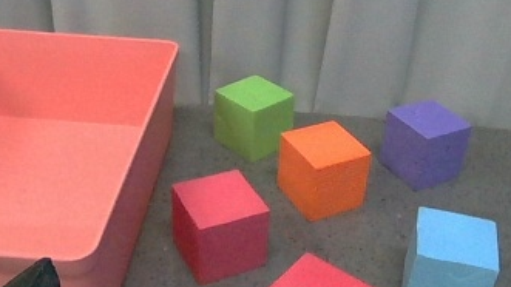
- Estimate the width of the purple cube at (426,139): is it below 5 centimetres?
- no
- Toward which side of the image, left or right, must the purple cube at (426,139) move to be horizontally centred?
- left
